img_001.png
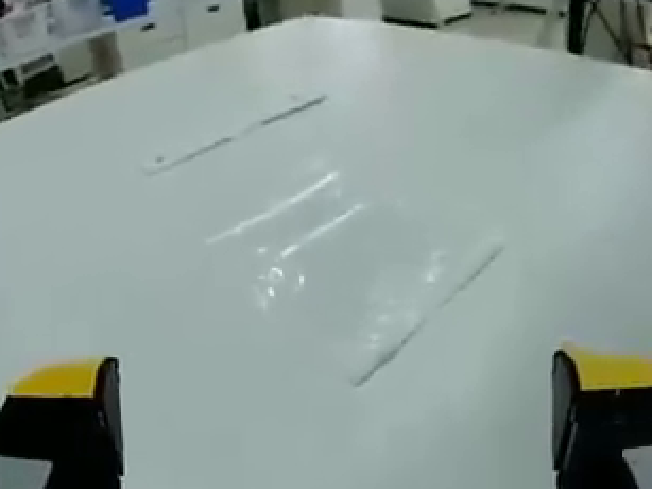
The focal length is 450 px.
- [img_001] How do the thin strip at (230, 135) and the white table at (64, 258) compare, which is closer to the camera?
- the white table
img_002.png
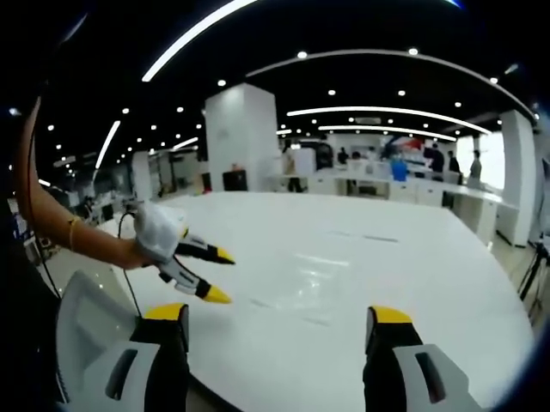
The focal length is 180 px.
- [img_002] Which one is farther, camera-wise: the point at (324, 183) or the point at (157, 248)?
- the point at (324, 183)
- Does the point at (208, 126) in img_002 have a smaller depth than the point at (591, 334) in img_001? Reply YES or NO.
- NO
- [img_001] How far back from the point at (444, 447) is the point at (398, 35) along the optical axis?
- around 729 mm
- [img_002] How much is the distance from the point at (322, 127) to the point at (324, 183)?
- around 3507 mm
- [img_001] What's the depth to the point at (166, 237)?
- around 425 mm
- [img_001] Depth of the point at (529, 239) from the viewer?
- around 352 mm
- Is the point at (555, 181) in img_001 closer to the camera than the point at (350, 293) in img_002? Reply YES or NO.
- NO
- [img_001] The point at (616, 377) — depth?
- around 85 mm
